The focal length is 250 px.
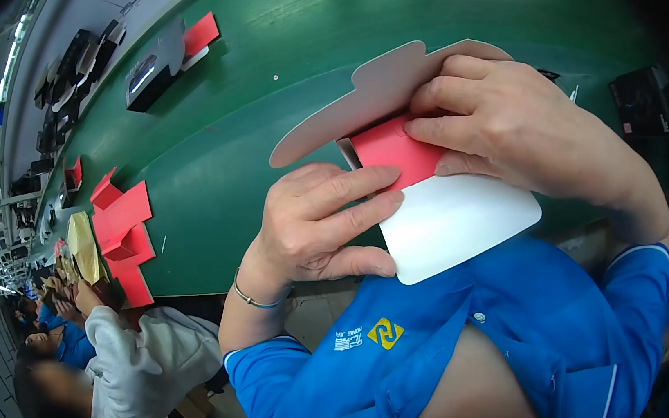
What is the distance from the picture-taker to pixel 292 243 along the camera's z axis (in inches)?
5.95

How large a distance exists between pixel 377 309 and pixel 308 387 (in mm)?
96

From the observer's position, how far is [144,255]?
455 mm

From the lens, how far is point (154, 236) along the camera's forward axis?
445 mm

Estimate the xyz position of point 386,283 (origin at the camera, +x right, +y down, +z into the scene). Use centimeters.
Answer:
(5.2, 7.3, 23.7)

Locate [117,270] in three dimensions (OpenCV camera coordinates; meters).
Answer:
(-0.616, 0.160, 0.497)

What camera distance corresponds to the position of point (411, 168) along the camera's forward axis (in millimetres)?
171

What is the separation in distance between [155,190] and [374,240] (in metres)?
0.482

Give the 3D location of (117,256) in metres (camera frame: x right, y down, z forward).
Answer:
(-0.602, 0.116, 0.494)

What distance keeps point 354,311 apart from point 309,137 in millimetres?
164

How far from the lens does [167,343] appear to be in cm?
49.3

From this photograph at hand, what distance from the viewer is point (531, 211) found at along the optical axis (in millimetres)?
121

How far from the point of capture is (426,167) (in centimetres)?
16.9

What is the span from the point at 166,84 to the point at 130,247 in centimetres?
39.6

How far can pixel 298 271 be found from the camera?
0.168 metres

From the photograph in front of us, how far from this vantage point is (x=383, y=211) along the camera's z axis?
0.162 m

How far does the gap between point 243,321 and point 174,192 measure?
31.8 cm
